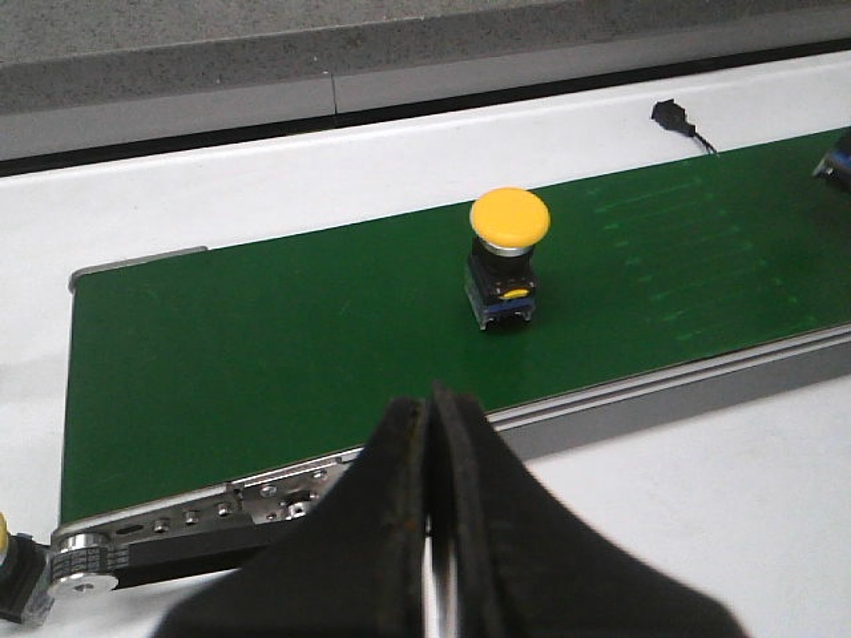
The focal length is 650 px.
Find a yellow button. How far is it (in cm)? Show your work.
Position in the image: (509, 218)
Edge pixels: (471, 217), (549, 217)
Span in the image = 549 − 471 = 78 px
Physical span ≈ 3.7 cm
Distance from the camera = focal length × physical span ÷ span in the image = 650 × 3.7 ÷ 78 = 30.8 cm
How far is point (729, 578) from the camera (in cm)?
34.7
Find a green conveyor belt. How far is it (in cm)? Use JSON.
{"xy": [241, 359], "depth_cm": 34.6}
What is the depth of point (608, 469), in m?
0.385
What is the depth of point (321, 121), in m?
0.569
